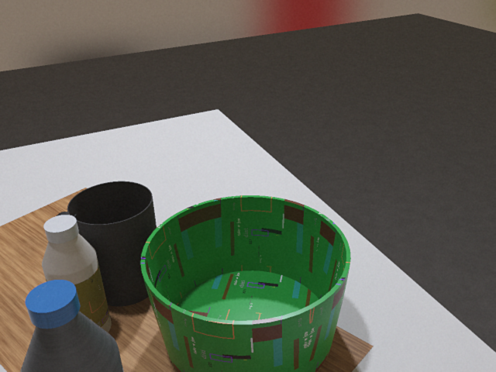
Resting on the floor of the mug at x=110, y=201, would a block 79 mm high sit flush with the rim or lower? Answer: yes
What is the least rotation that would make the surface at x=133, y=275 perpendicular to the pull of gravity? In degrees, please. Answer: 85
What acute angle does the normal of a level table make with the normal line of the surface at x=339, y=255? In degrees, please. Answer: 85
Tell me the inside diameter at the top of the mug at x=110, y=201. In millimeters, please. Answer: 90
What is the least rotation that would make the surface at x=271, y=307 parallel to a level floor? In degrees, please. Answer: 0
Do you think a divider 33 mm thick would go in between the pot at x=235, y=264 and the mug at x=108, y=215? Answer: no
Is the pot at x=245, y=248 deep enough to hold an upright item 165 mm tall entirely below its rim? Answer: no
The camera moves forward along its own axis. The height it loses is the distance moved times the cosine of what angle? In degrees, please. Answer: 60
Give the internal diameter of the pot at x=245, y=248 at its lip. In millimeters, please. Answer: 195
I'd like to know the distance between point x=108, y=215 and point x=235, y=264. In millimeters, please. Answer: 165
